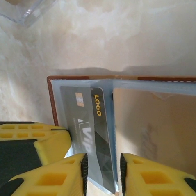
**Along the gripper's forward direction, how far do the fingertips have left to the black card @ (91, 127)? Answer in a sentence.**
It's 3.4 cm.

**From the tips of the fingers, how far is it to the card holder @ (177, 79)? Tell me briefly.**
6.2 cm in a straight line.

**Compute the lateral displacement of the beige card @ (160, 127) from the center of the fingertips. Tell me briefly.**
Roughly 3.0 cm to the right.

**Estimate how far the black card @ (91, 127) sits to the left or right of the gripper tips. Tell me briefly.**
Just about 0.9 cm to the left.

